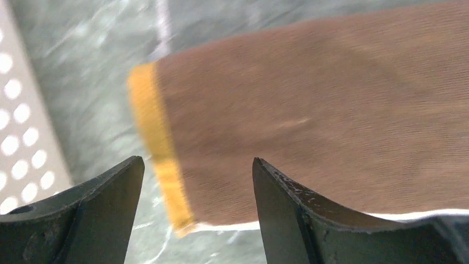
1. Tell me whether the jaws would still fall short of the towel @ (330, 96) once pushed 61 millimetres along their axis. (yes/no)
No
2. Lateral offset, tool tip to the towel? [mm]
Right 78 millimetres
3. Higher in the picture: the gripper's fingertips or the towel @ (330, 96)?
The towel @ (330, 96)
